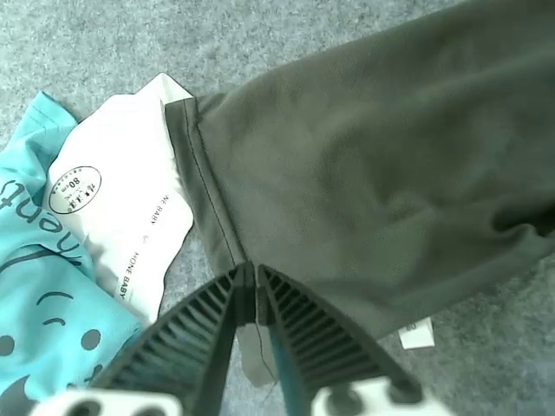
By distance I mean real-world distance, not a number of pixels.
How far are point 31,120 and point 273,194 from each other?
0.503ft

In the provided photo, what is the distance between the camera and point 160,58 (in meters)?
0.241

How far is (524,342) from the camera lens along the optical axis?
198 mm

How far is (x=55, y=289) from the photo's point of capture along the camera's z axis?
0.206 m

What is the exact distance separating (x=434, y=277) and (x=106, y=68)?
0.230 metres

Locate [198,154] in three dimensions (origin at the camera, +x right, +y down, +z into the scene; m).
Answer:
(-0.046, -0.032, 0.231)

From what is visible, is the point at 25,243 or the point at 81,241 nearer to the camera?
the point at 25,243

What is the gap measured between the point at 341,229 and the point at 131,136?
0.134 meters

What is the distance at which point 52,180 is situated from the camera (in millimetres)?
227

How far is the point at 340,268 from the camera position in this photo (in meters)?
0.215

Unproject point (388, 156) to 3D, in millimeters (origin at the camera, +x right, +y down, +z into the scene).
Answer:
(62, -29, 215)

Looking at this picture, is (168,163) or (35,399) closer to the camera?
(35,399)

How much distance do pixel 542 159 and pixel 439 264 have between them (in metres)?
0.076

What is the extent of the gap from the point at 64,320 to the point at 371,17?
0.234 m

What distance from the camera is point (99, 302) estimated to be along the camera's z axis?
8.43 inches

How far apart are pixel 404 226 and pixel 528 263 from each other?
0.204ft

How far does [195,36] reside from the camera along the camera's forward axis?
23.8 cm

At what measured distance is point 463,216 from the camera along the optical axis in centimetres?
20.6

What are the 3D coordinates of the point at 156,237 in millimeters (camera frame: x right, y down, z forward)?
(-70, 17, 230)

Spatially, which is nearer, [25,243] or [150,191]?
[25,243]

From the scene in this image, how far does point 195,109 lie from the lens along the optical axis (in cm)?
23.3
